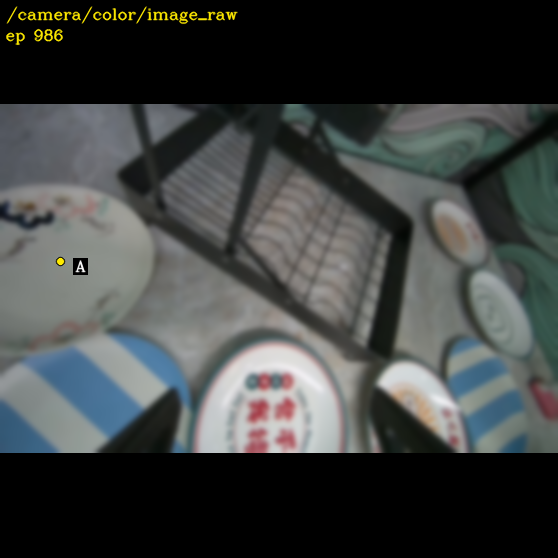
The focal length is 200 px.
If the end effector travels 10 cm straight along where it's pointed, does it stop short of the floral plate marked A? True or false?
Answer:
true
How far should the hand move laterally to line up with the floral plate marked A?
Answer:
left: 25.8 cm
